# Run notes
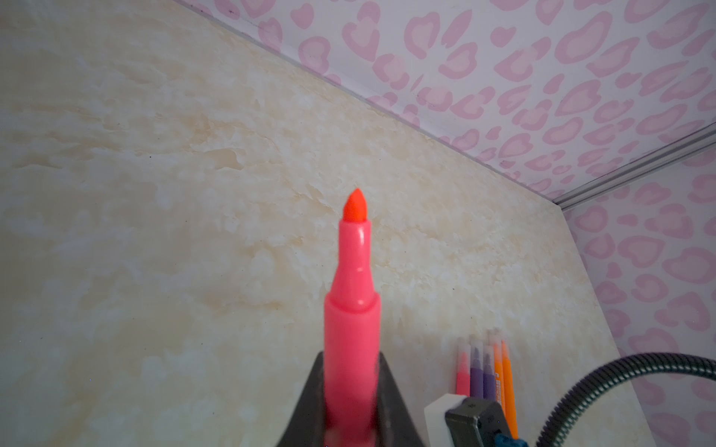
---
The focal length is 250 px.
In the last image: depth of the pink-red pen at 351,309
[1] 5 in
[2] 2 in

2

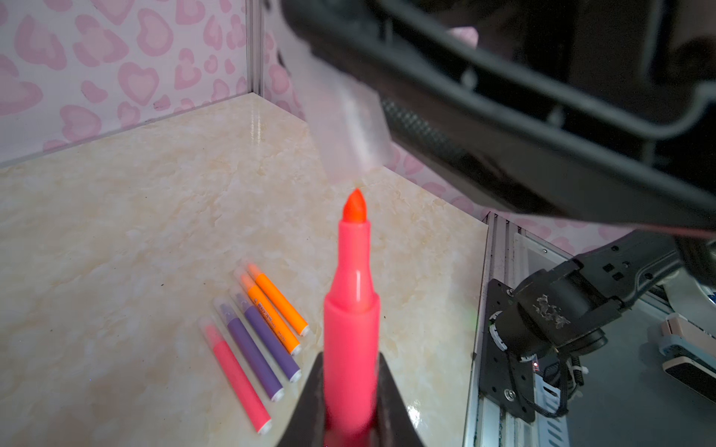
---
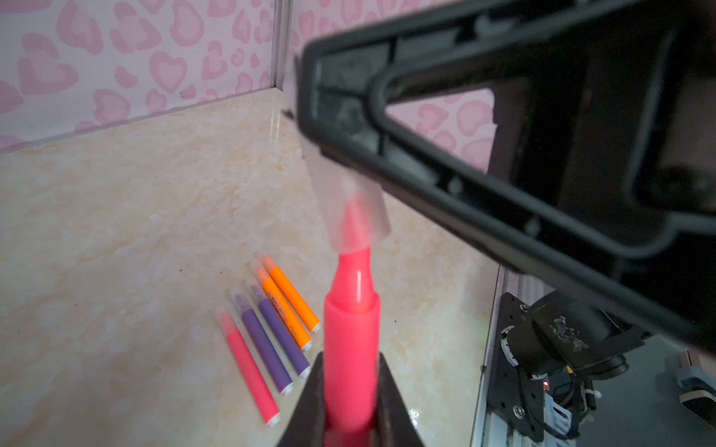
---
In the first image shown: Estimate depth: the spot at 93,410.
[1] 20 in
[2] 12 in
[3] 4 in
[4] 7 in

4

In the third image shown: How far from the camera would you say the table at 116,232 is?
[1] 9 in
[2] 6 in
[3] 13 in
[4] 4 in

3

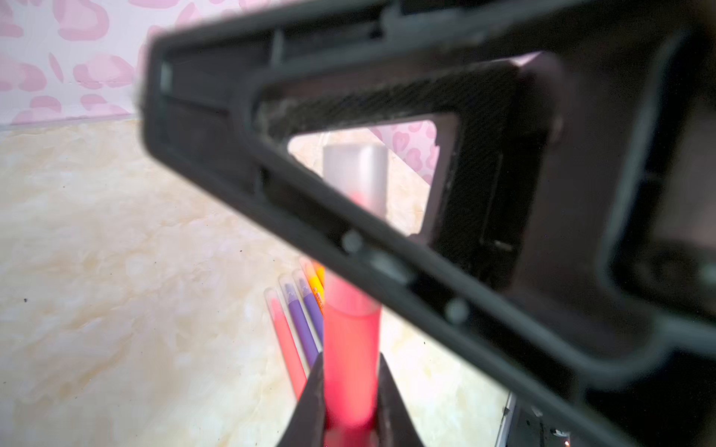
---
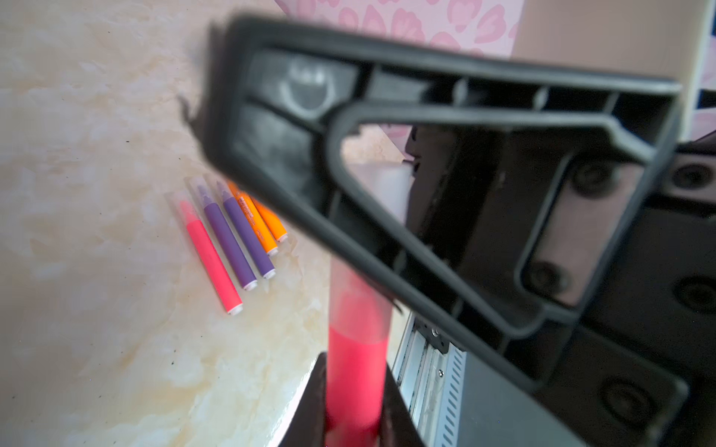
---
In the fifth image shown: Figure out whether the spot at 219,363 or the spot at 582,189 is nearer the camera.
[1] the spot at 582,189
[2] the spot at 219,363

1

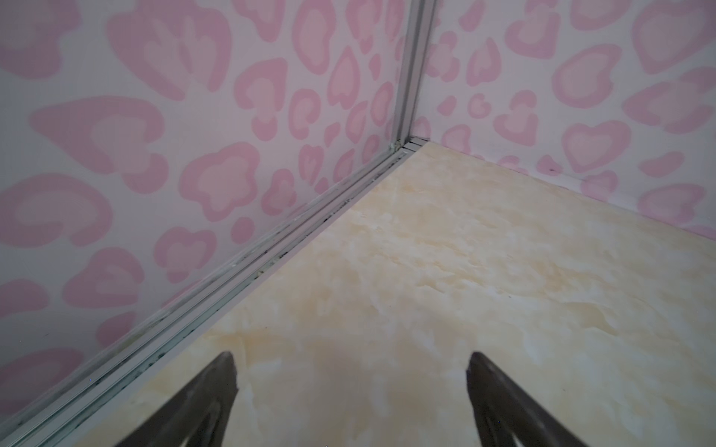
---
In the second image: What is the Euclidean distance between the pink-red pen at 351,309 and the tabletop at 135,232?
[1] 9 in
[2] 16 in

2

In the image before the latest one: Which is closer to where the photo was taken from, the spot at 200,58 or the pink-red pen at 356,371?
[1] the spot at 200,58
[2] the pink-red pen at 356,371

2

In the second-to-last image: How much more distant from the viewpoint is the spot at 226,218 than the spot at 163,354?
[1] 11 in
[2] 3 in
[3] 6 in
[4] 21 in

2

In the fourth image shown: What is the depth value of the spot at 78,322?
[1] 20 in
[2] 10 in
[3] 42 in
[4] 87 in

2

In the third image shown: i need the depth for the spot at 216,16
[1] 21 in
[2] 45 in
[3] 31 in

1

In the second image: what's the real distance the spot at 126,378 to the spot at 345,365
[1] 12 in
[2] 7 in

1

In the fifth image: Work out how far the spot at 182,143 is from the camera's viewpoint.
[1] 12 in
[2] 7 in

1

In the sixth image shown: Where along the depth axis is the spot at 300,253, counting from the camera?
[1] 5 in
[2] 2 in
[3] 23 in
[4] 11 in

4

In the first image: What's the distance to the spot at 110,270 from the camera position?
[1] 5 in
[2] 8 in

2

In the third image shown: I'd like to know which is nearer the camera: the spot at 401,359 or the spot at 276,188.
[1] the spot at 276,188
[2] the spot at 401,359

2

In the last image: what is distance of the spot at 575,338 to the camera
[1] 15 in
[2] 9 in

2

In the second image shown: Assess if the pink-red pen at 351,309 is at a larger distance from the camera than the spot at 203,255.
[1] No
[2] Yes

1

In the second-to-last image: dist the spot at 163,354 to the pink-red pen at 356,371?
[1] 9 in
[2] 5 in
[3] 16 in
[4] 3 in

1

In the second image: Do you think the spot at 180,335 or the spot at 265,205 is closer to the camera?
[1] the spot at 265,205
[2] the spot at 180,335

2

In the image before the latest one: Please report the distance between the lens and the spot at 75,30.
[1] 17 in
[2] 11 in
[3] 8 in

2

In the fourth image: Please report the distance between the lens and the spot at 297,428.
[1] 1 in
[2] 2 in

2

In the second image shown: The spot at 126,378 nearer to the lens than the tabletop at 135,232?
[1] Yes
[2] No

1

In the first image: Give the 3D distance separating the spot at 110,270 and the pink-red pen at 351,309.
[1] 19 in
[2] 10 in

2

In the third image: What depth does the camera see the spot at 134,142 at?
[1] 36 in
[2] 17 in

2

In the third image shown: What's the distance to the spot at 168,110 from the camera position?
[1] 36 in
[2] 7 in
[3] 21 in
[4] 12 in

3

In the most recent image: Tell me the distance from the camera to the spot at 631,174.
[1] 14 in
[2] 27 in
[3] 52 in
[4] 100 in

1

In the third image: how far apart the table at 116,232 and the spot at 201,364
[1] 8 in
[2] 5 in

1

